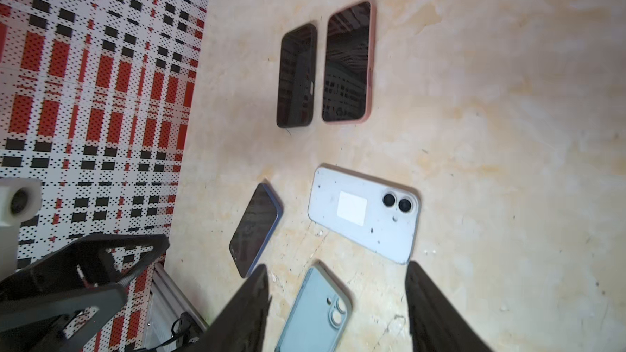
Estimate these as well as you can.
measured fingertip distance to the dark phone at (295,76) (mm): 320
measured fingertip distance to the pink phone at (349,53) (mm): 271
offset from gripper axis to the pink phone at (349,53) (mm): right: 24 and up: 47
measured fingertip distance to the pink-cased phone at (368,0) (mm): 321
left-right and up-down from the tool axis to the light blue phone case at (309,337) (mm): left: 30 and down: 262
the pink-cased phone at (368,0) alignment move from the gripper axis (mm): right: 50 and up: 106
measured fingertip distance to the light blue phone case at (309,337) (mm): 285
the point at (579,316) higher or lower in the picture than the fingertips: lower
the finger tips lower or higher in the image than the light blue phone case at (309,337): higher
